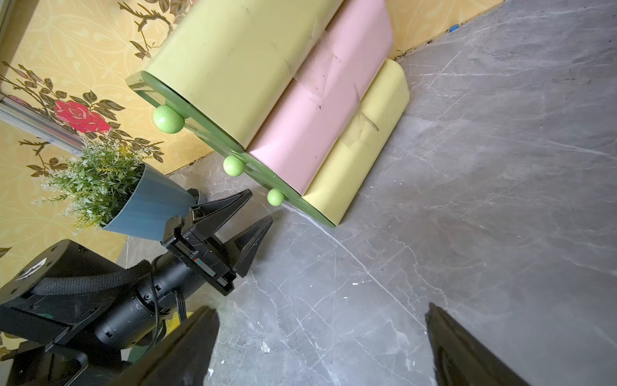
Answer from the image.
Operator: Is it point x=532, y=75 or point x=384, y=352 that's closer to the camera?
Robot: Point x=384, y=352
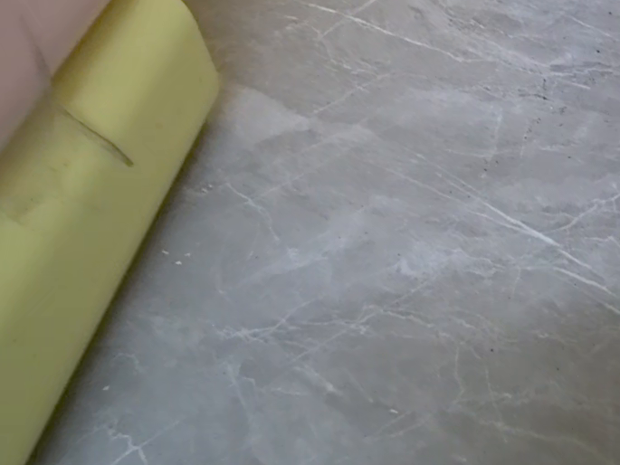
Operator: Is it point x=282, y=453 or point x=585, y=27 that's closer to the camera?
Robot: Point x=282, y=453
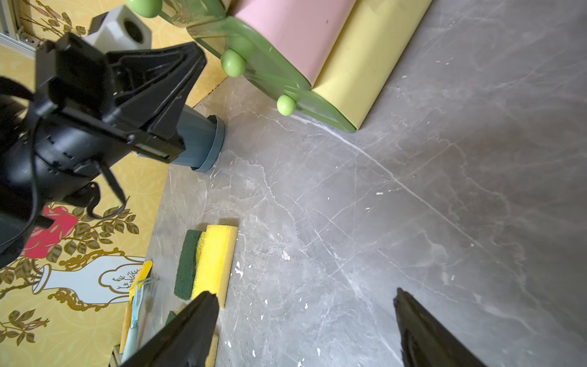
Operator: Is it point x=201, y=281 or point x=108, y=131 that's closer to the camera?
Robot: Point x=108, y=131
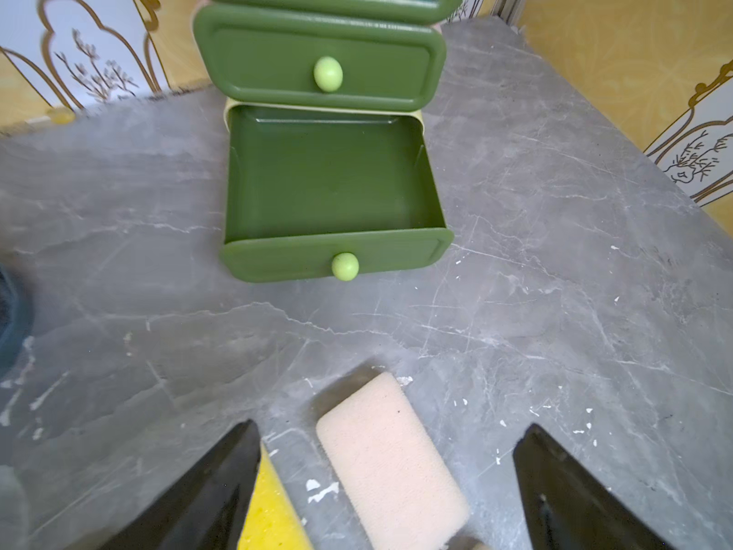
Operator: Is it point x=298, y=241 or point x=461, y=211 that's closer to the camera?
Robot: Point x=298, y=241
